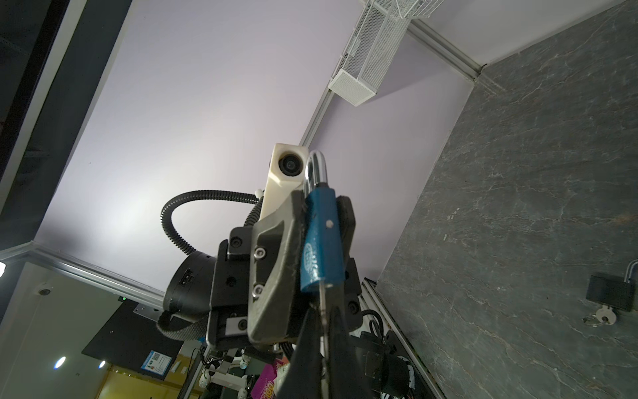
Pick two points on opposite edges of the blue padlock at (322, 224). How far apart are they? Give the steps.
Actual size ≈ 5.7 cm
Opposite edges: (322, 154), (322, 280)
Apparent size = 280 - 154 = 126 px
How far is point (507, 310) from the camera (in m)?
0.350
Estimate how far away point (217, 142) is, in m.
0.643
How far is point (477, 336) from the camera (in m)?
0.373
